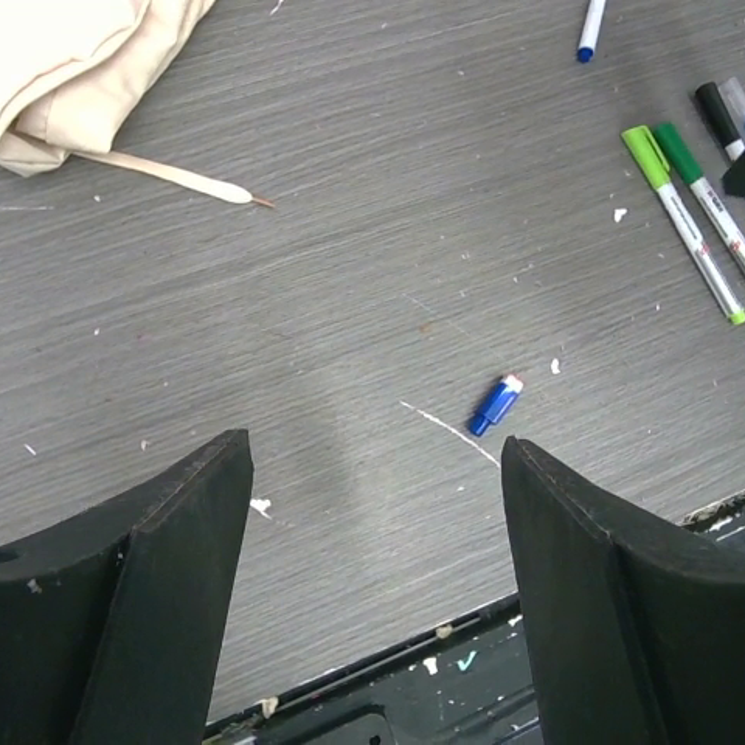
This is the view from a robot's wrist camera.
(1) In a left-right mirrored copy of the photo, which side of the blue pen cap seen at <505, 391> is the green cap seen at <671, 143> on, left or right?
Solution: left
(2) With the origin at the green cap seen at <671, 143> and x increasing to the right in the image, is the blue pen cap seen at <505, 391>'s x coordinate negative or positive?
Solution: negative
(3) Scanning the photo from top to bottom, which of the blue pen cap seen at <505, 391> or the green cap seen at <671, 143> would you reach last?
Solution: the blue pen cap
